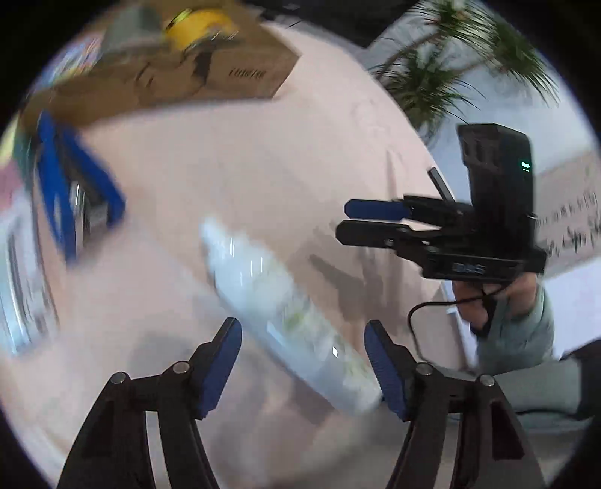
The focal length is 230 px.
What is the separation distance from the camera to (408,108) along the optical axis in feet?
3.087

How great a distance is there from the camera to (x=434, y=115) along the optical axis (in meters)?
0.936

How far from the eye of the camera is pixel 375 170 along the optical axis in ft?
1.102

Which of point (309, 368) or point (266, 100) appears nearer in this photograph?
point (309, 368)

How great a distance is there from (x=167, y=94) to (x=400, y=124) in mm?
575

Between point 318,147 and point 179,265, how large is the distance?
22.1 cm

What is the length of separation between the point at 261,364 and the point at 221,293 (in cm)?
6.2

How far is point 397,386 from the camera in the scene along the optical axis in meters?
0.067

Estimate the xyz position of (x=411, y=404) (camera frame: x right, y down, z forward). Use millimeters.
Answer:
(35, 46, 57)

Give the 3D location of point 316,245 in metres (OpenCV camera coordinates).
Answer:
(0.013, -0.012, 0.223)

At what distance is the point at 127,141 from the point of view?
0.470ft

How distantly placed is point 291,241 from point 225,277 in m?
0.076

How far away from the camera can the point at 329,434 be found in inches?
6.70

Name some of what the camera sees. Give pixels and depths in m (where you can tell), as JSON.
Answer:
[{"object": "clear plastic bottle", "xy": [286, 312]}, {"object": "potted palm", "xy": [451, 68]}, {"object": "pink tablecloth", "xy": [244, 169], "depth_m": 0.203}]

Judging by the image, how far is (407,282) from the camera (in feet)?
0.963

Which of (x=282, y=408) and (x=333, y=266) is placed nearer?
(x=282, y=408)

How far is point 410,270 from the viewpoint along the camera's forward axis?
30.8cm

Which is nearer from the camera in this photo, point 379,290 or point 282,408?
point 282,408
